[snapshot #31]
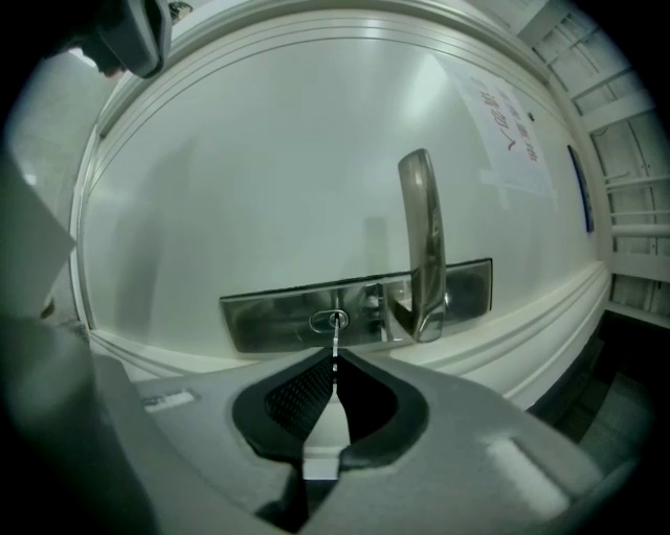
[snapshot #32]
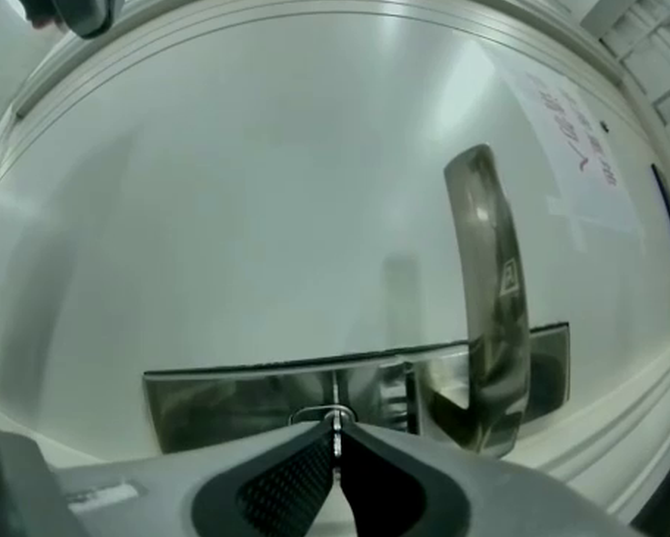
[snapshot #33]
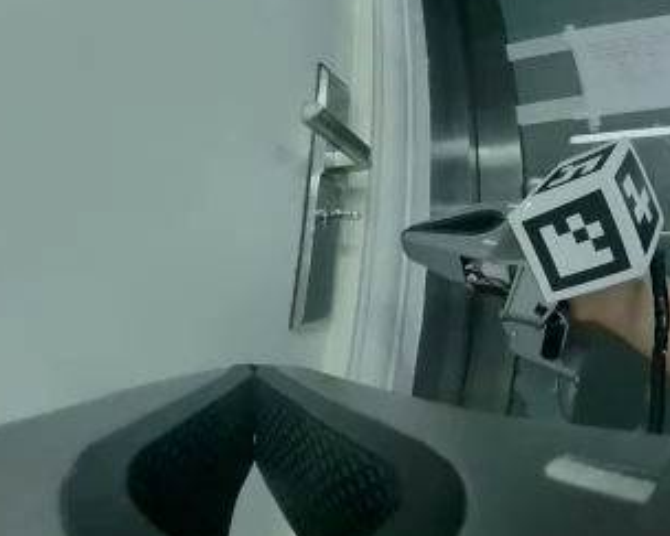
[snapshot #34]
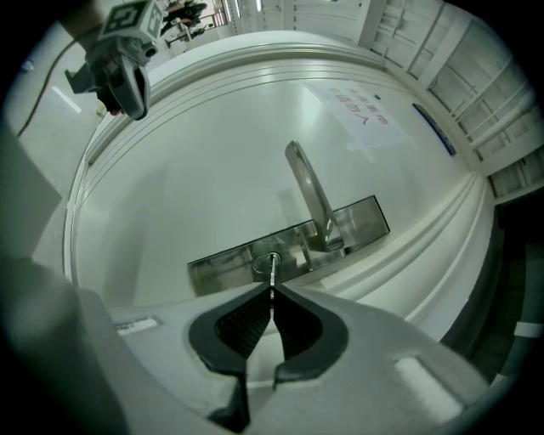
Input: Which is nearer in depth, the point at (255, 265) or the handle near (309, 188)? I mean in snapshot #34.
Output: The handle near (309, 188).
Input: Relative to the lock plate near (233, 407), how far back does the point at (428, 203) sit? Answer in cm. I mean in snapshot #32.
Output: 4 centimetres.
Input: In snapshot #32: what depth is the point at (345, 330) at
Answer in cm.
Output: 13 centimetres.
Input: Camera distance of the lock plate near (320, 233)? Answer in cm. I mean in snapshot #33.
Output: 38 centimetres.
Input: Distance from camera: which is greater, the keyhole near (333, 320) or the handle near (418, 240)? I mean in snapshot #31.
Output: The keyhole.
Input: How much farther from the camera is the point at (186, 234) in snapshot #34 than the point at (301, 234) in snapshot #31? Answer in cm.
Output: 4 centimetres.
